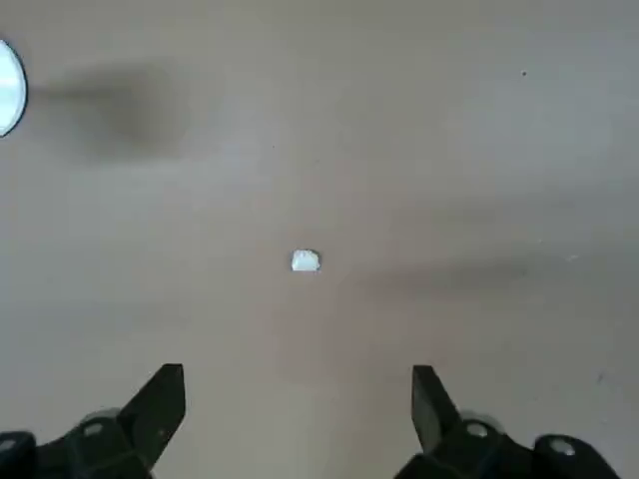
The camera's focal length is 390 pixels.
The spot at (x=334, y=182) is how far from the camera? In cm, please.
47.8 cm.
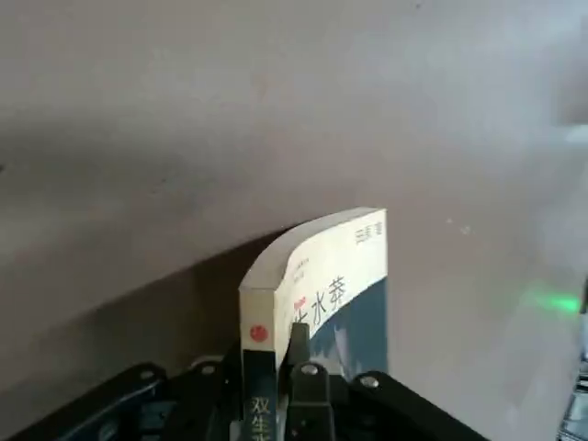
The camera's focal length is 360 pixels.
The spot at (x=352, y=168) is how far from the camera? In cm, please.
25.1 cm.
